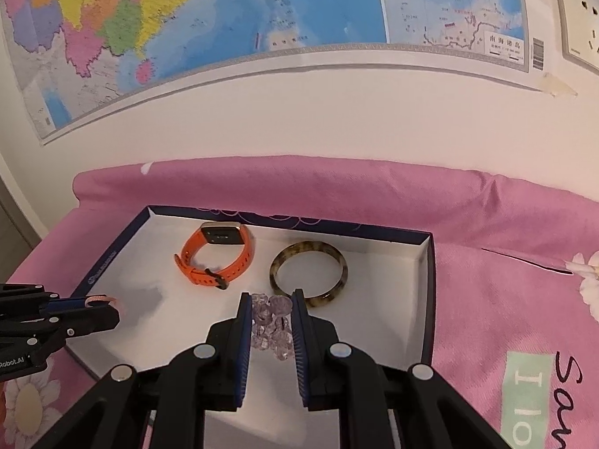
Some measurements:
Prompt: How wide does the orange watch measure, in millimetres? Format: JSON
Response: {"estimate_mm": 67}

